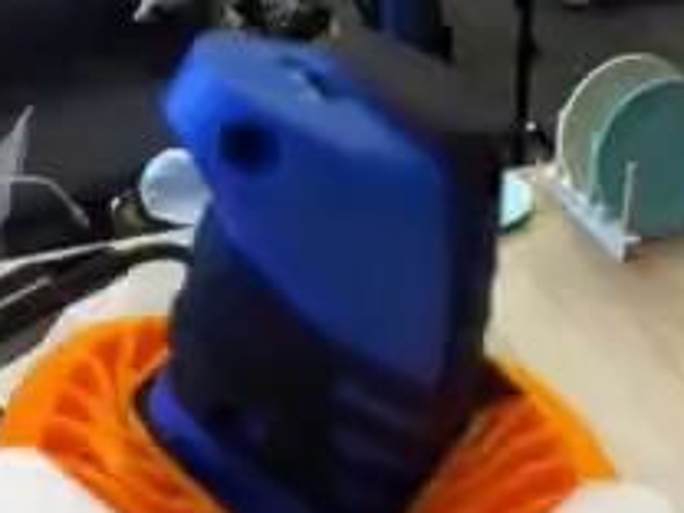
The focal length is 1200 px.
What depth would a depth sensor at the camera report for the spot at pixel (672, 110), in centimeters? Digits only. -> 87.3
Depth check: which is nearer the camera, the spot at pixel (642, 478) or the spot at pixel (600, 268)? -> spot at pixel (642, 478)
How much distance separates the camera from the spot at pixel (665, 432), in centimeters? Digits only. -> 72.1
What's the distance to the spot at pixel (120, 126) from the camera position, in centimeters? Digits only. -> 137.2
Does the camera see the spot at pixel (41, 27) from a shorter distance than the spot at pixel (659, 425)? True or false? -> False
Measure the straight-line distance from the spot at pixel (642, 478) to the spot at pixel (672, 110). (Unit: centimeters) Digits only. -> 30.5
